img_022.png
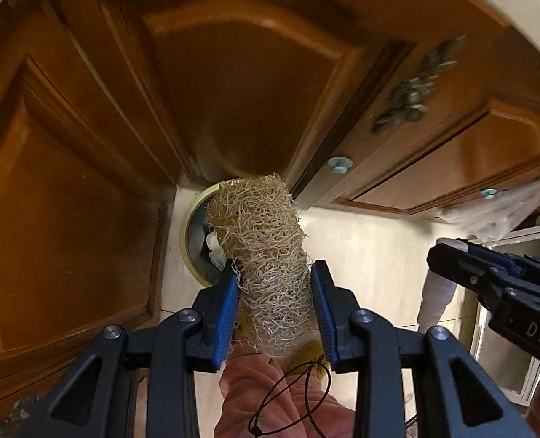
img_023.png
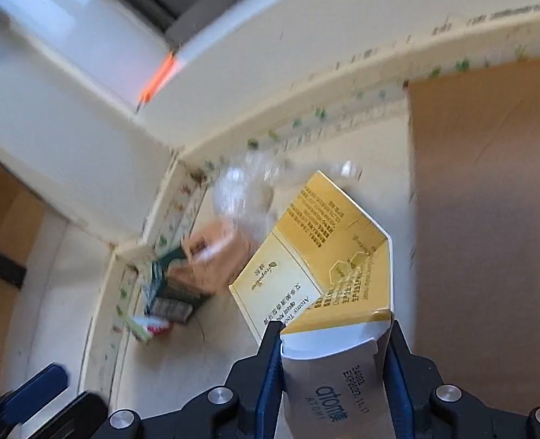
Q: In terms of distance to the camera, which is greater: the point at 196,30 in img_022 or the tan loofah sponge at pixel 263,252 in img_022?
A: the point at 196,30 in img_022
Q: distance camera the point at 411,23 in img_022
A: 11.9 centimeters
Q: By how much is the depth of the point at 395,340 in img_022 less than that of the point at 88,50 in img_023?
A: 24.8 centimeters
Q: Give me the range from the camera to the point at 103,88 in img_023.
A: 32.9 centimeters
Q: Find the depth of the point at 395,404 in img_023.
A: 7.1 centimeters
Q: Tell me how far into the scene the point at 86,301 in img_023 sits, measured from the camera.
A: 36.6 centimeters
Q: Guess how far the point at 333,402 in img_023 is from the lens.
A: 9.0 centimeters
